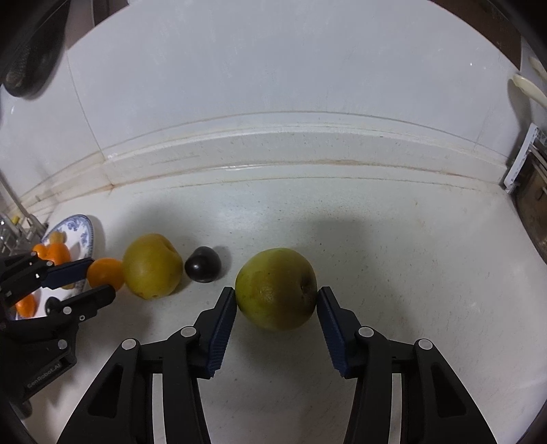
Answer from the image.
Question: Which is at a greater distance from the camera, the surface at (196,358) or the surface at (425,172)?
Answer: surface at (425,172)

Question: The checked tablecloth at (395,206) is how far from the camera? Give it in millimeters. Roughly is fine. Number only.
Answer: not found

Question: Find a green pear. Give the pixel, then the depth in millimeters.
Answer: (276,288), 99 mm

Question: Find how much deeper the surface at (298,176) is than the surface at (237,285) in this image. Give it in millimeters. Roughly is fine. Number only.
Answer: 119

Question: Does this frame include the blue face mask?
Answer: no

